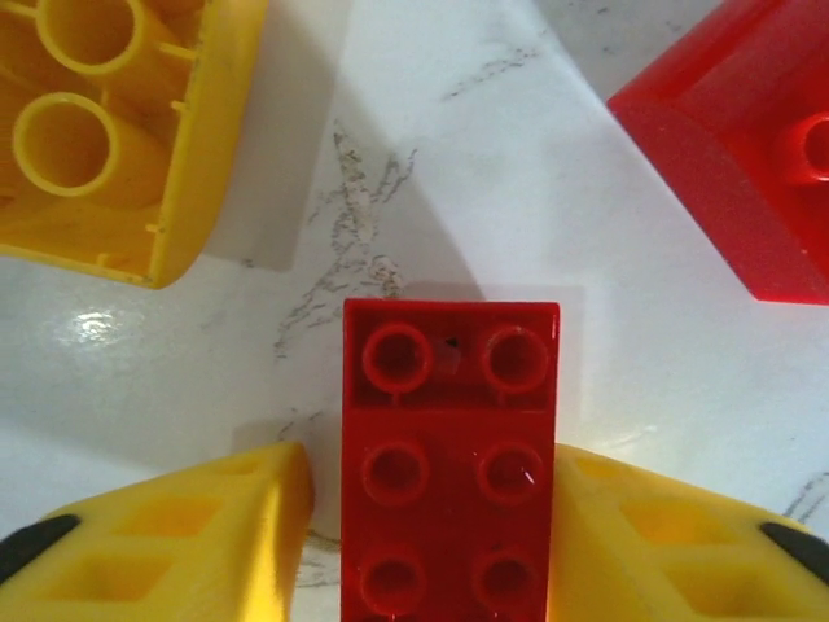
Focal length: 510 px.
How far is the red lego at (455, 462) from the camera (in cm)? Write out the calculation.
Actual span ≈ 3.1 cm
Edges: (342, 460), (552, 464)
Span in pixels = √((552 − 342)² + (464 − 460)²) = 210 px
Depth = focal length × actual span / span in pixels = 510 × 3.1 / 210 = 7.5 cm
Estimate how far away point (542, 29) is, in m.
0.09
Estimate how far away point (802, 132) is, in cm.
6.9
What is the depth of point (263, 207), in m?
0.09
